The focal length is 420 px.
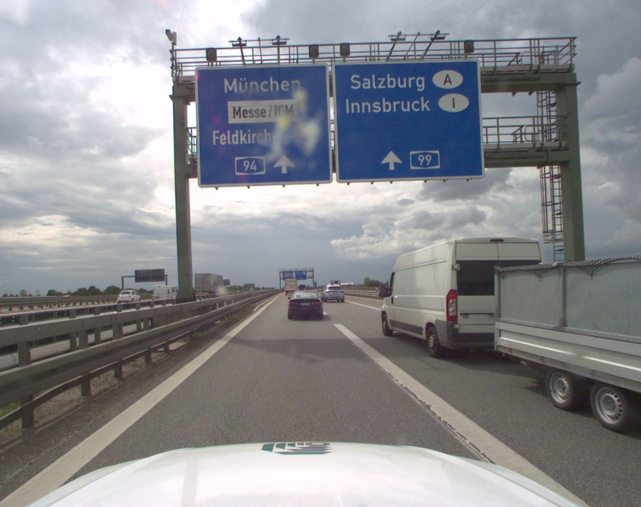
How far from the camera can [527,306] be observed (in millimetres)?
5857

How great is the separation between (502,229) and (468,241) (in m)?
0.92

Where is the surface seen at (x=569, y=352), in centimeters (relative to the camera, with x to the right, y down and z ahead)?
(286, 114, 500)

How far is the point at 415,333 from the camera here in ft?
33.0

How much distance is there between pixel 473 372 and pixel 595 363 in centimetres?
291

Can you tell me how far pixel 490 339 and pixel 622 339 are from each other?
2.34 meters

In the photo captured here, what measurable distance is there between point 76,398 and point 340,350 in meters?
5.82

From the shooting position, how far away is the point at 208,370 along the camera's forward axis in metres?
7.54

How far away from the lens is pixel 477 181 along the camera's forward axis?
15.6 metres

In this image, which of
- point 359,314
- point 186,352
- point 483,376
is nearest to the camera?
point 483,376

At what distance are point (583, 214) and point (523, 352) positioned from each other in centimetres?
1257

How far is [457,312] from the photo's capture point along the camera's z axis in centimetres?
769

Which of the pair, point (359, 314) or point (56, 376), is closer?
point (56, 376)

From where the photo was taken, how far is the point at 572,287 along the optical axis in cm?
501

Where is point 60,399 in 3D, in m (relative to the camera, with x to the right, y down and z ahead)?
(-3.83, 2.11, 5.73)

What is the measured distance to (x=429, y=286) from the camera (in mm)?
9161

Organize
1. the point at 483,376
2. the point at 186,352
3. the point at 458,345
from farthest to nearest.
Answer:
the point at 186,352 > the point at 458,345 > the point at 483,376

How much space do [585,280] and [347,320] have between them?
14.0 metres

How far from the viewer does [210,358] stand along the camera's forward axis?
8865 millimetres

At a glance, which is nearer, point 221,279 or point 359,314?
point 359,314

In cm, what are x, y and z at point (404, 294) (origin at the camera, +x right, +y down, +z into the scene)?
(211, 105, 1082)

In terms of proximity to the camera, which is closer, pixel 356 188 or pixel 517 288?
pixel 517 288

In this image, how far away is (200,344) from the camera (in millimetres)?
11158
